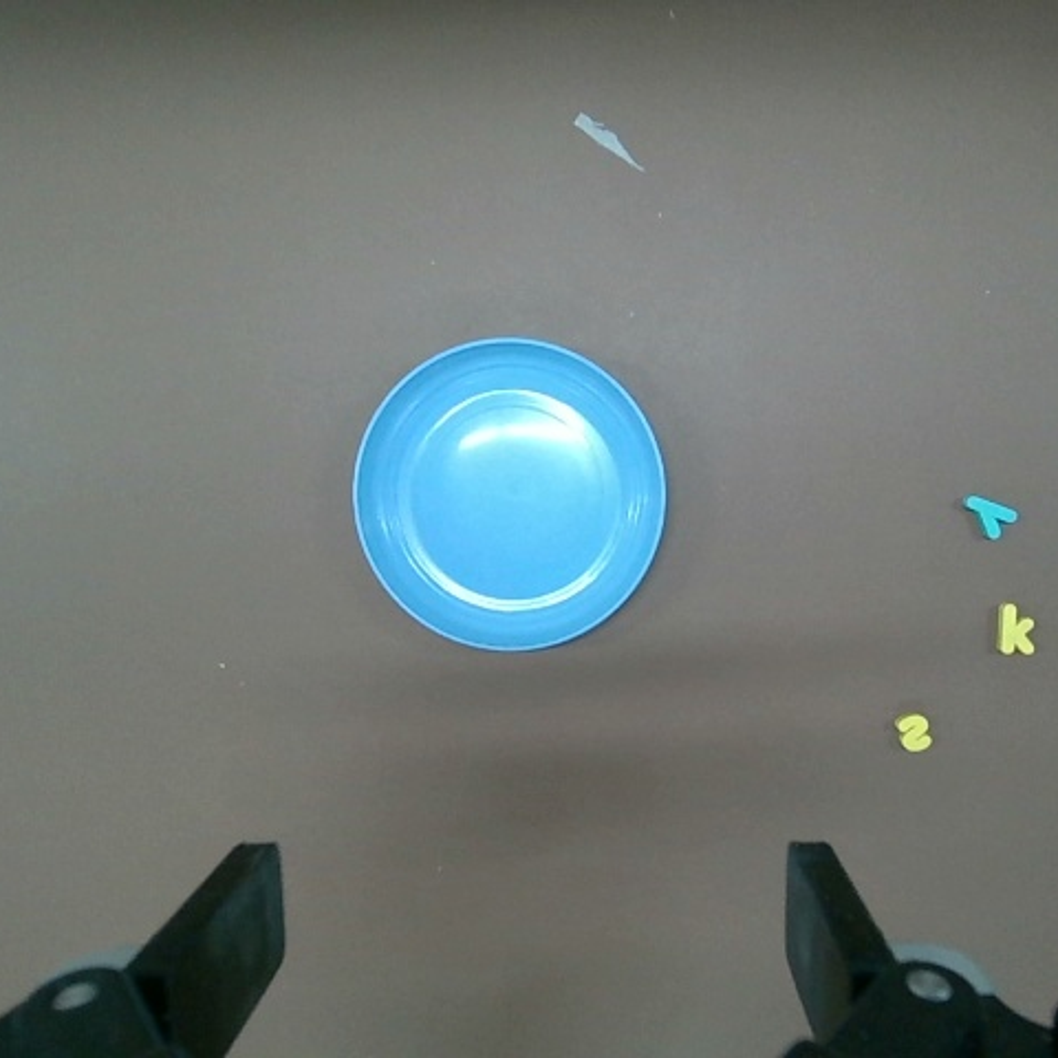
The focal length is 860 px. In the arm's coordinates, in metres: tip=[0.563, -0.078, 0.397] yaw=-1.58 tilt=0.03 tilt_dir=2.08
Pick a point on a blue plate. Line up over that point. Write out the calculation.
Blue plate: at (508, 474)
Where the gripper would land: (591, 571)
Gap right in the image ≈ -0.054 m
Gap up in the image ≈ 0.065 m
Image right, in the arm's axes = (cos(yaw), sin(yaw)) = (cos(-1.58), sin(-1.58)) = (-0.009, -1.000)
Image up, in the arm's axes = (-sin(yaw), cos(yaw)) = (1.000, -0.009)
Move = gap right × image right + gap up × image up = -0.054 × (-0.009, -1.000) + 0.065 × (1.000, -0.009) = (0.065, 0.053) m
New position = tip + move = (0.563, -0.078) + (0.065, 0.053) = (0.628, -0.025) m
Distance to move = √(0.065² + 0.053²) = 0.084 m
Lined up before the move (within 0.02 m)? 0.084 ≥ 0.02, so no
